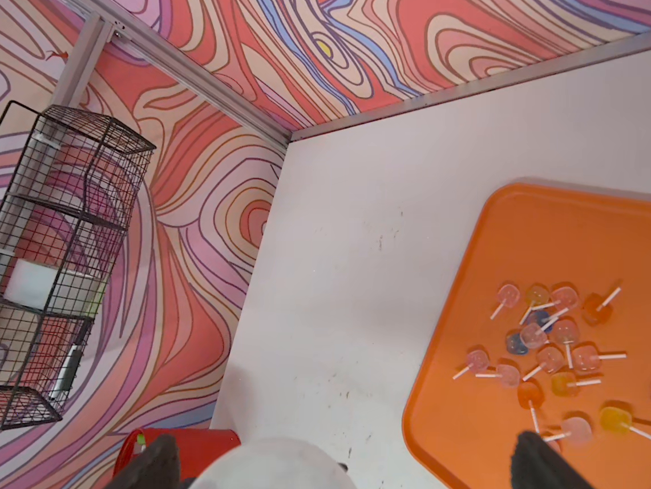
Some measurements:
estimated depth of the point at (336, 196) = 67 cm
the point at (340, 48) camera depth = 58 cm
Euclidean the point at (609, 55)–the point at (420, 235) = 29 cm
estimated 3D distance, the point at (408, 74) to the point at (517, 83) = 16 cm
